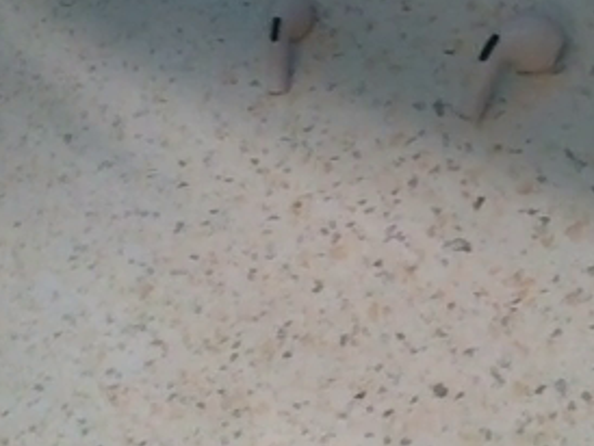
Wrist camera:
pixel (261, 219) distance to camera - 26.2 centimetres
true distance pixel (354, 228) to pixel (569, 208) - 6.0 centimetres
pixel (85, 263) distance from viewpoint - 30.4 centimetres
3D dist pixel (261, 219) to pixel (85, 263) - 7.9 centimetres
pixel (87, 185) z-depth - 31.1 centimetres
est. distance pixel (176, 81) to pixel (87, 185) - 5.3 centimetres
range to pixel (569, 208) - 20.9 centimetres
